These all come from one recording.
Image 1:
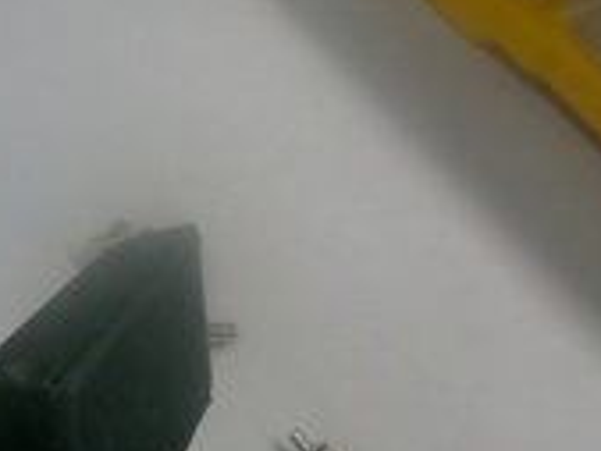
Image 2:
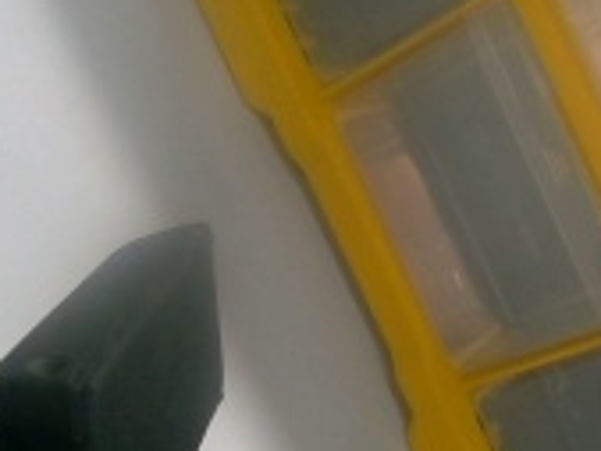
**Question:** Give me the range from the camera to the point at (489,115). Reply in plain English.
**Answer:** About 257 mm from the camera.

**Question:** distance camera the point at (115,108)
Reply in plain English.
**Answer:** I'd estimate 254 mm.

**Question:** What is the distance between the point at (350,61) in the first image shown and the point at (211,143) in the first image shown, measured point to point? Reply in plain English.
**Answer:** Roughly 69 mm.

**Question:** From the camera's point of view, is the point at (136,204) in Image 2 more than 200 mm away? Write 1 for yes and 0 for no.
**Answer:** 1

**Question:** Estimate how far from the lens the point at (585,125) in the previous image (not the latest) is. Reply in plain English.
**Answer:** It's 294 mm away.

